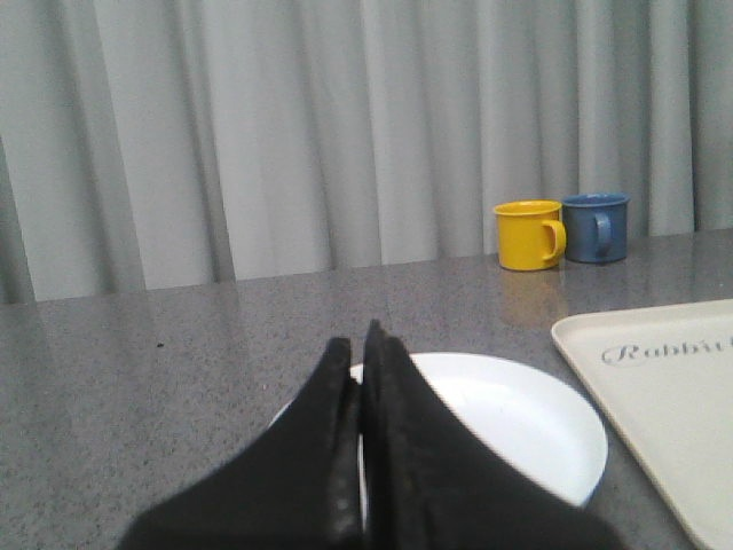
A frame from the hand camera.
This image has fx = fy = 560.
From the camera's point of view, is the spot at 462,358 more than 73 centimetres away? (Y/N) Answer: N
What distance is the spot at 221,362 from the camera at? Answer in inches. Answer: Close to 19.0 inches.
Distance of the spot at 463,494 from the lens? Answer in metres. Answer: The depth is 0.064 metres.
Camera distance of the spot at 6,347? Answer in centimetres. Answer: 59.4 centimetres, roughly.
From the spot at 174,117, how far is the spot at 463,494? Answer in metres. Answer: That's roughly 0.704 metres.
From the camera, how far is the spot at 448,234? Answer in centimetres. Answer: The depth is 73.9 centimetres.
